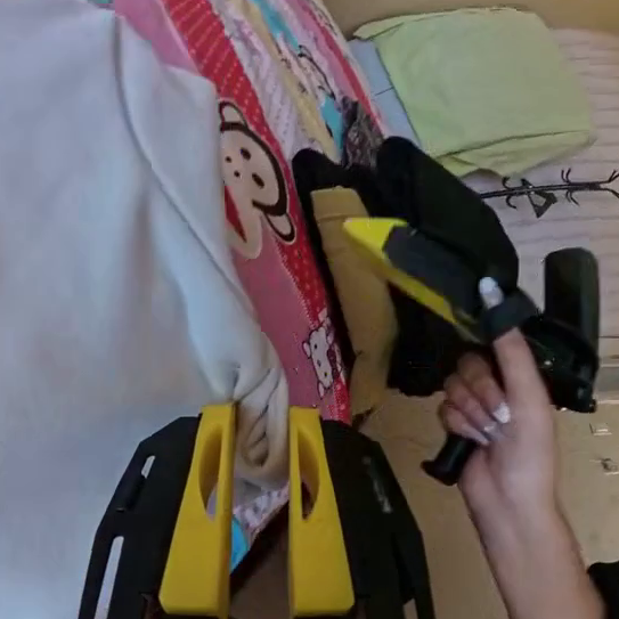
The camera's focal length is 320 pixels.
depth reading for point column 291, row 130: 43 centimetres
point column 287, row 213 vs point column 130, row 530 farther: point column 287, row 213
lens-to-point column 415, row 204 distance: 37 centimetres
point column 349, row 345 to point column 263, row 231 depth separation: 9 centimetres
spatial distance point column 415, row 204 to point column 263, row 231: 18 centimetres
